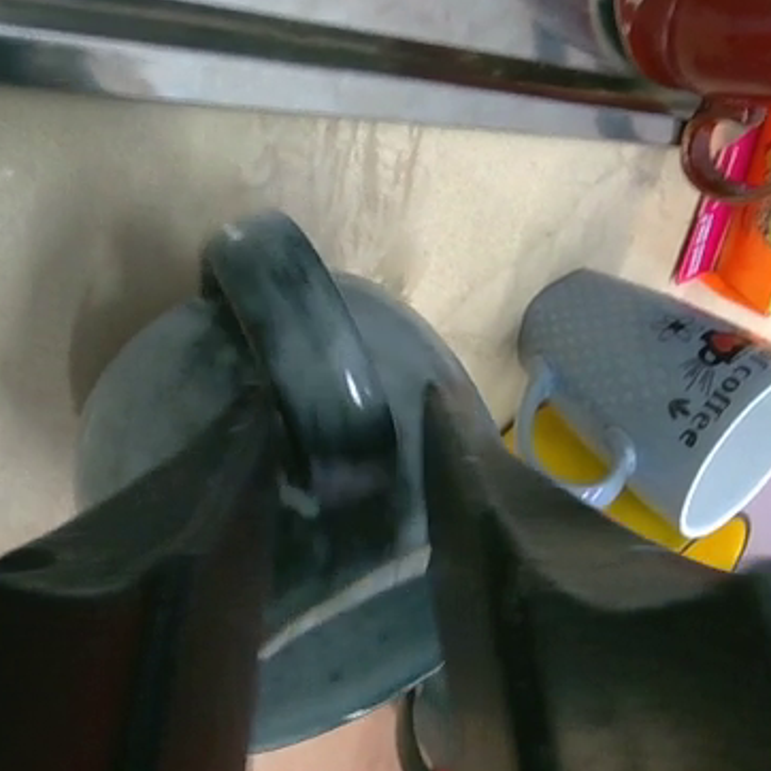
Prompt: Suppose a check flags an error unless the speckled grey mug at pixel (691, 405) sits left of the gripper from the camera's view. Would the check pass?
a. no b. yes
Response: a

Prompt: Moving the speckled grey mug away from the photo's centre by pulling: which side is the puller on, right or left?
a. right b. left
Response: a

